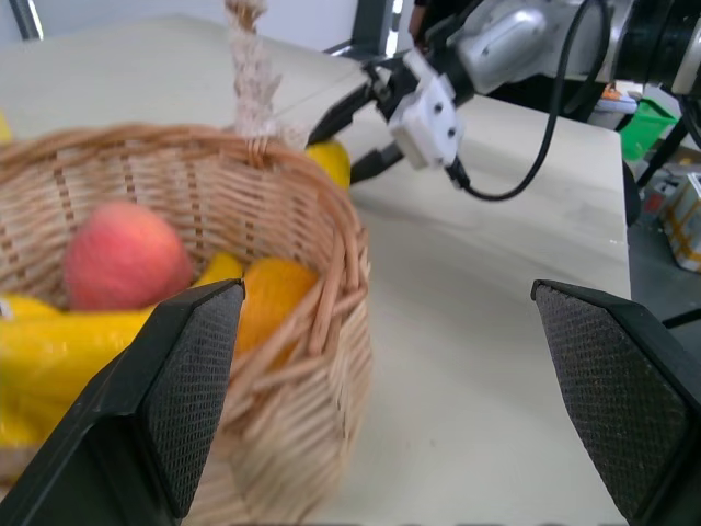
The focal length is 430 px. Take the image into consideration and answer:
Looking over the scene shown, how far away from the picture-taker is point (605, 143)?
579 millimetres

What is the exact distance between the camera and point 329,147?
0.352 meters

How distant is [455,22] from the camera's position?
1.029ft

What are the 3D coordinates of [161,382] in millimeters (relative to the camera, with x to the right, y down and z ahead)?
(-28, 17, 63)

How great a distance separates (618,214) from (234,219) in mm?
380

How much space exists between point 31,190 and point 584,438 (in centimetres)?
26.3

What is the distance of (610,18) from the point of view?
28.0 centimetres

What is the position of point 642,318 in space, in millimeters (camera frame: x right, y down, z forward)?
(50, 9, 73)

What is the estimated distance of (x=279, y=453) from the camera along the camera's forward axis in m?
0.141

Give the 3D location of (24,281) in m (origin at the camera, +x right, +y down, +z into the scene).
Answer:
(-0.175, 0.009, 0.229)

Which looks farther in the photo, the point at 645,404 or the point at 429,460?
the point at 429,460

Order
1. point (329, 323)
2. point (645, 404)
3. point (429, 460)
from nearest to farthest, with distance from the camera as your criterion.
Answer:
point (645, 404) → point (329, 323) → point (429, 460)

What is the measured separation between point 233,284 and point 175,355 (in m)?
0.037

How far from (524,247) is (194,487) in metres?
0.343

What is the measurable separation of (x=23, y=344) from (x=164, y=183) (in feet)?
0.417

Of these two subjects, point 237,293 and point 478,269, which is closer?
point 237,293

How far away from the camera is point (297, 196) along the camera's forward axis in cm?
22.6

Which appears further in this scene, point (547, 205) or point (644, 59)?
point (547, 205)

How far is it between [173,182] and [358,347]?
0.498ft

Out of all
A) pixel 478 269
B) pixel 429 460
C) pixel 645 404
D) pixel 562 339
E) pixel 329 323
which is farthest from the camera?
pixel 478 269

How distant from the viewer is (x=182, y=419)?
0.069 m

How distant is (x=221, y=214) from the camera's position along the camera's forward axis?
0.256m

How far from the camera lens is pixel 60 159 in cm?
22.5
